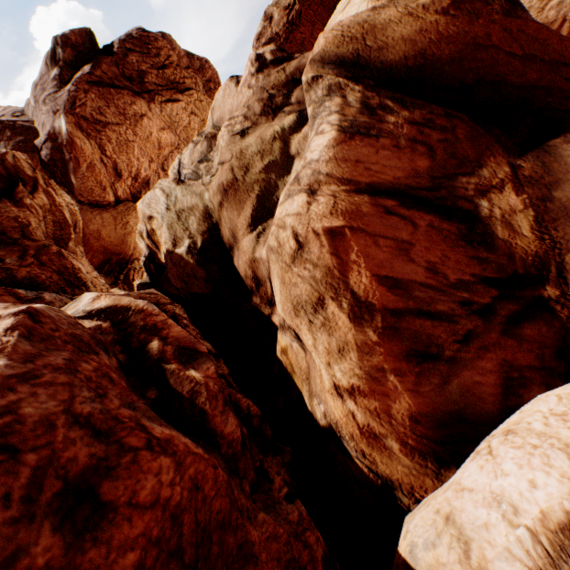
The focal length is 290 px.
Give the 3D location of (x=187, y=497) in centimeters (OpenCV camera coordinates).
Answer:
(-92, 199, 274)

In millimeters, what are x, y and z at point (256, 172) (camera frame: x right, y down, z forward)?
(-750, -2912, 7619)

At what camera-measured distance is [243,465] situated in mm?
4269

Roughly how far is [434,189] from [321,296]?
10.5 feet

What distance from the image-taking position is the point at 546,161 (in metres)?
5.44

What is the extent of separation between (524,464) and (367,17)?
842 cm

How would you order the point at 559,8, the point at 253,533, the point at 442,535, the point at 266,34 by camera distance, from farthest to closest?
1. the point at 266,34
2. the point at 559,8
3. the point at 253,533
4. the point at 442,535

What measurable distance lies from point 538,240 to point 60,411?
22.9 ft

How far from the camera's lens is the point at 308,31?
45.2 m

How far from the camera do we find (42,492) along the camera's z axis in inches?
72.1

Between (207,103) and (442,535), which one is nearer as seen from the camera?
(442,535)

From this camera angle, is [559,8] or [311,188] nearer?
[311,188]

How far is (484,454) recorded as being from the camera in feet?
10.5

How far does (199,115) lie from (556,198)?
30.0 metres

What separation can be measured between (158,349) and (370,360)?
11.2 feet

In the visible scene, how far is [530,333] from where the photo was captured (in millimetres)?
4763

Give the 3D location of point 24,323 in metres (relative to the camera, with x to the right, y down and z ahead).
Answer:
(-2.43, 0.36, 2.71)

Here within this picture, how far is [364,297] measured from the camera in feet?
14.3

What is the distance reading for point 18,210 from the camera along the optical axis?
827cm

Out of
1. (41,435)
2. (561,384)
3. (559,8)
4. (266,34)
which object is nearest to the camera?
(41,435)

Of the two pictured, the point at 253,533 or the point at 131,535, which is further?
the point at 253,533

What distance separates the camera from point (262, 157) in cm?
770

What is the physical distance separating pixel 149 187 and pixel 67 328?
2639cm
